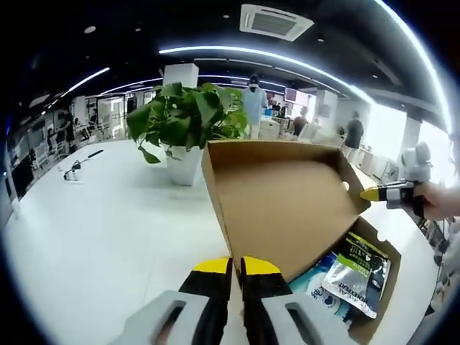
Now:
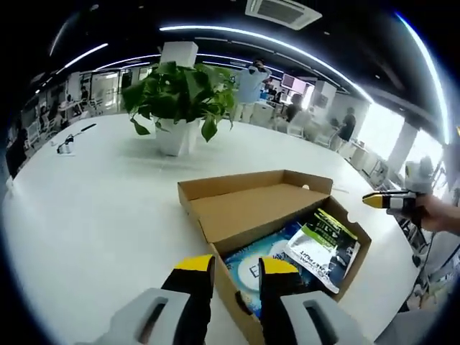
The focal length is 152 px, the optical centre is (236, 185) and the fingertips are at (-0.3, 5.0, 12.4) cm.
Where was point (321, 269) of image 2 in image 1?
[359, 297]
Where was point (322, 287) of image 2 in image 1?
[360, 315]
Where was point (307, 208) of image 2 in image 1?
[340, 236]
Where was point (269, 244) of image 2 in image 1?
[307, 280]
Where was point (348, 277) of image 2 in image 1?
[383, 299]
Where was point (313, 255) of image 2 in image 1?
[350, 284]
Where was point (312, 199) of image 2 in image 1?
[343, 224]
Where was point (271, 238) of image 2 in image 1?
[308, 274]
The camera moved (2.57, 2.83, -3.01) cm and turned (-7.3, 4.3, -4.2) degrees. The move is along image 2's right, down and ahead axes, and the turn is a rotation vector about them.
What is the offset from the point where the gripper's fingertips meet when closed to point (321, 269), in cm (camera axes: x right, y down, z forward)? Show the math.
Same point in image 1: (359, 297)
Lens distortion: too large to triangulate
Estimated depth ≈ 17.5 cm
Right of the camera ≈ 12.7 cm
Down from the camera ≈ 12.5 cm
Offset = (right, down, depth) - fingertips = (12.7, 12.5, 17.5) - (-0.3, 5.0, 12.4) = (13.0, 7.5, 5.1) cm
Is that point where the fingertips would close? no
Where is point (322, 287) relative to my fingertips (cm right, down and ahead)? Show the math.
Same point in image 1: (360, 315)
Lens distortion: too large to triangulate
Estimated depth ≈ 15.8 cm
Right of the camera ≈ 12.6 cm
Down from the camera ≈ 14.9 cm
Offset = (right, down, depth) - fingertips = (12.6, 14.9, 15.8) - (-0.3, 5.0, 12.4) = (12.9, 9.9, 3.4) cm
Is that point where the fingertips would close? no
